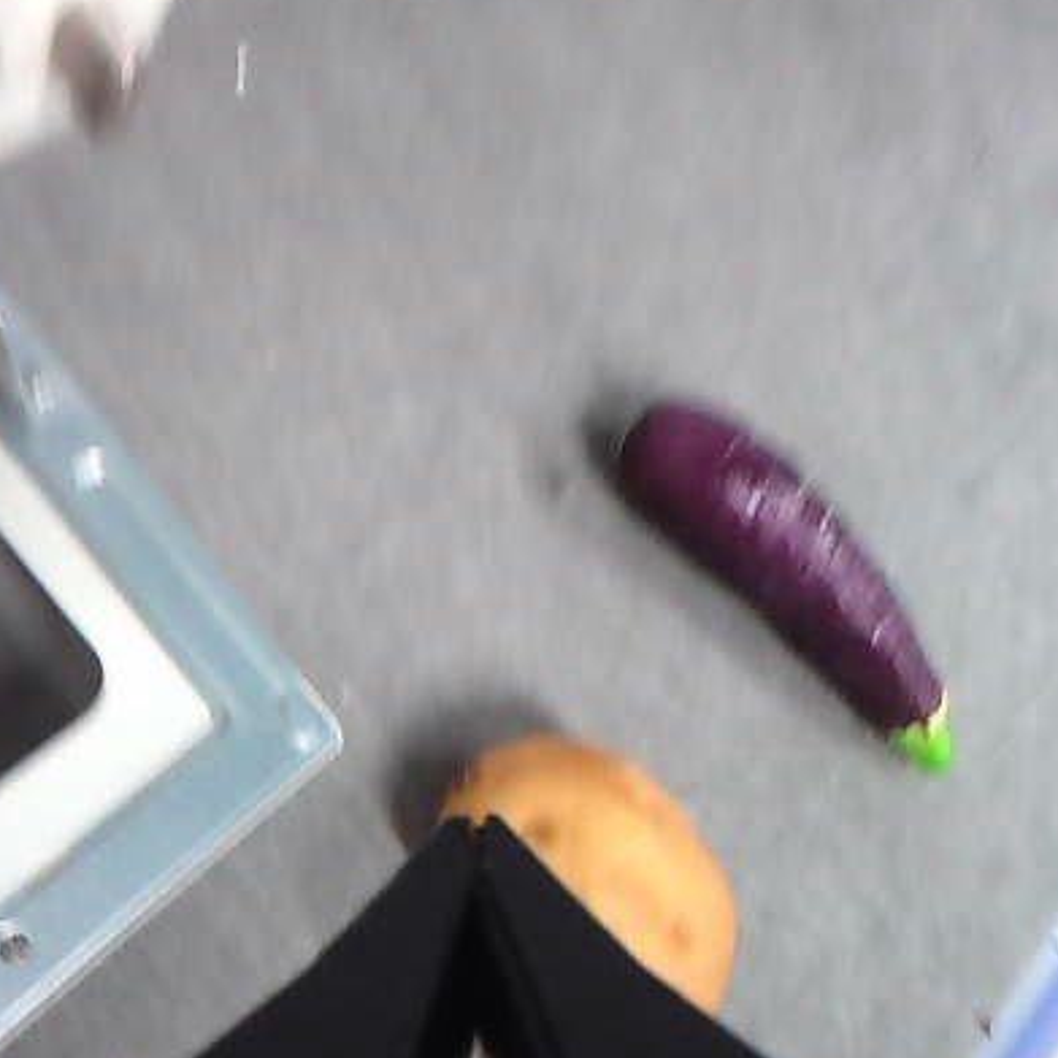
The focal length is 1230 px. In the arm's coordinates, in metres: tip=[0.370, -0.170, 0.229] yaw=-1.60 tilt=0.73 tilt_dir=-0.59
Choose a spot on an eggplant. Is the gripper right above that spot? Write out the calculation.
Eggplant: pixel (696, 472)
Spot straight below the gripper: (151, 909)
Offset right in the picture ≈ 0.168 m
Offset up in the picture ≈ 0.136 m
Picture right, in the arm's axes = (cos(yaw), sin(yaw)) = (cos(-1.60), sin(-1.60)) = (-0.029, -1.000)
Picture up, in the arm's axes = (-sin(yaw), cos(yaw)) = (1.000, -0.029)
Move = offset right × picture right + offset up × picture up = 0.168 × (-0.029, -1.000) + 0.136 × (1.000, -0.029) = (0.131, -0.172) m
New position = tip + move = (0.370, -0.170) + (0.131, -0.172) = (0.501, -0.342) m
Distance to move = √(0.131² + (-0.172)²) = 0.216 m
Lined up (within 0.02 m)? 0.216 ≥ 0.02, so no
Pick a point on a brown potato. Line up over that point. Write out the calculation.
Brown potato: pixel (604, 826)
Spot straight below the gripper: (151, 909)
Offset right in the picture ≈ 0.115 m
Offset up in the picture ≈ 0.020 m
Picture right, in the arm's axes = (cos(yaw), sin(yaw)) = (cos(-1.60), sin(-1.60)) = (-0.029, -1.000)
Picture up, in the arm's axes = (-sin(yaw), cos(yaw)) = (1.000, -0.029)
Move = offset right × picture right + offset up × picture up = 0.115 × (-0.029, -1.000) + 0.020 × (1.000, -0.029) = (0.017, -0.116) m
New position = tip + move = (0.370, -0.170) + (0.017, -0.116) = (0.387, -0.286) m
Distance to move = √(0.017² + (-0.116)²) = 0.117 m
Lined up before the move (within 0.02 m)? 0.117 ≥ 0.02, so no
